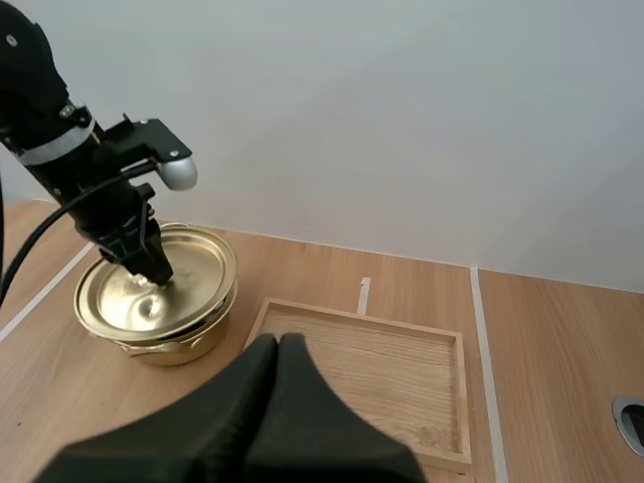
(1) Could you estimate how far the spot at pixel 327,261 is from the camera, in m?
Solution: 0.619 m.
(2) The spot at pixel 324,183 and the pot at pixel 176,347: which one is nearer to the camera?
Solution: The pot at pixel 176,347.
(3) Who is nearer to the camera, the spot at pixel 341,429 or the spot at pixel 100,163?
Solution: The spot at pixel 341,429.
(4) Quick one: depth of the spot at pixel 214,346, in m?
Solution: 0.490 m.
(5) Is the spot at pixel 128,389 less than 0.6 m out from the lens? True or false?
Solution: True.
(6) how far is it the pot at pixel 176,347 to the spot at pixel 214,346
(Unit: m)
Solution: 0.080 m.
